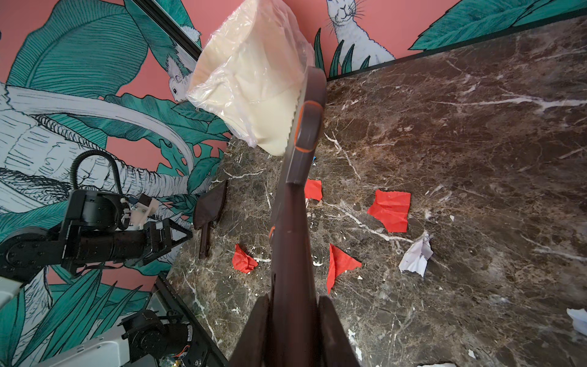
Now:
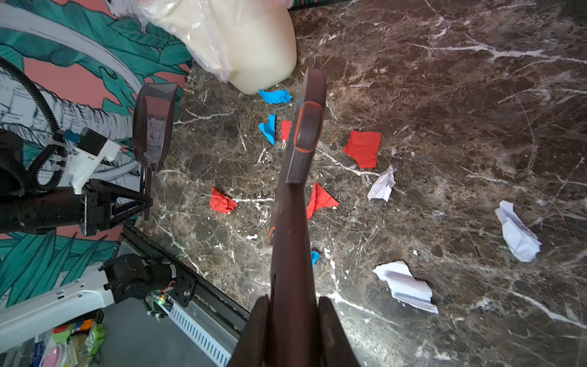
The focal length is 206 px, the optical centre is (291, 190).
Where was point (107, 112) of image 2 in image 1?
[159, 174]
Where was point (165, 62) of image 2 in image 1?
[212, 132]
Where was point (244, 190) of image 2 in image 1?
[265, 249]
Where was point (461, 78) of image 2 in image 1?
[502, 132]
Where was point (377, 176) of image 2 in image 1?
[409, 243]
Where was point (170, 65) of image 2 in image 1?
[216, 134]
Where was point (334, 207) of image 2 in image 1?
[359, 277]
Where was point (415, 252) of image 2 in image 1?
[471, 354]
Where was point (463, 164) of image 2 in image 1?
[525, 234]
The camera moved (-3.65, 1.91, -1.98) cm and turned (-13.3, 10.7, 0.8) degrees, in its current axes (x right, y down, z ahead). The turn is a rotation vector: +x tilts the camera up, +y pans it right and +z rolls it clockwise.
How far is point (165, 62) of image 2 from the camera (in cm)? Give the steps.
In image 1: (212, 132)
Lens distortion: small, but non-square pixels can throw off triangulation
Estimated depth ≈ 71.5 cm
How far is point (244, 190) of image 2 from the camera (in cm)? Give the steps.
In image 1: (265, 249)
Lens distortion: small
Corrected for the turn = (265, 249) rotated by (13.3, -10.7, -0.8) degrees = (227, 202)
Disparity in x = 227 - 244 = -17 px
Pixels from centre = 227 - 291 = -64 px
Depth = (focal length * move right - pixels from centre * move ahead) / disparity = (206 * (-3.65) - (-64) * (-1.98)) / (-17) = (-751.9 - 126.72) / (-17) = -878.62 / (-17) = 51.7 cm
